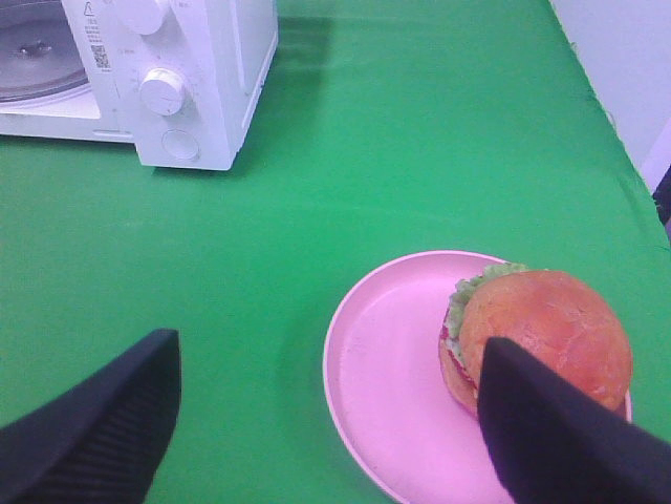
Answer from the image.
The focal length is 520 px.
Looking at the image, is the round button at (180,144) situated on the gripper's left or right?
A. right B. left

B.

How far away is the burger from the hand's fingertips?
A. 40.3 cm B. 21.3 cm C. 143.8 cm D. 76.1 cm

B.

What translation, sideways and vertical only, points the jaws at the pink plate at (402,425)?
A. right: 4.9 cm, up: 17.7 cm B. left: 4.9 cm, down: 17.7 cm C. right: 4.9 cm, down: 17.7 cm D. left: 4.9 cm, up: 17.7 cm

C.

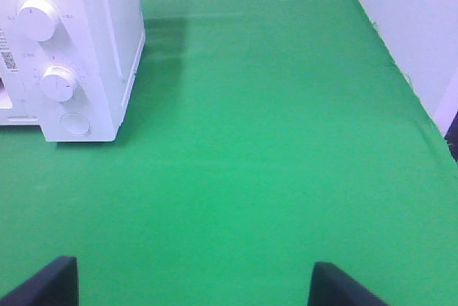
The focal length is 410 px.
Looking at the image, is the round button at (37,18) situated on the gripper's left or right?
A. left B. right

A.

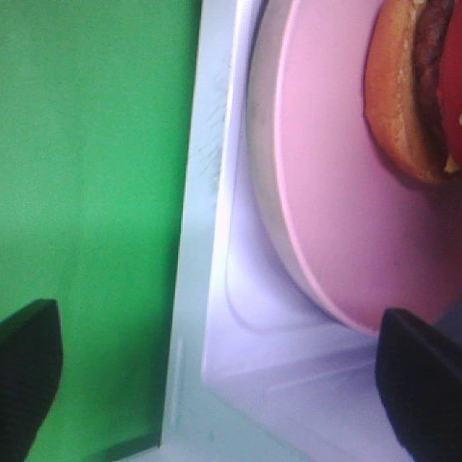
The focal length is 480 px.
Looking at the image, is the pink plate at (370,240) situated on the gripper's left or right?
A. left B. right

B.

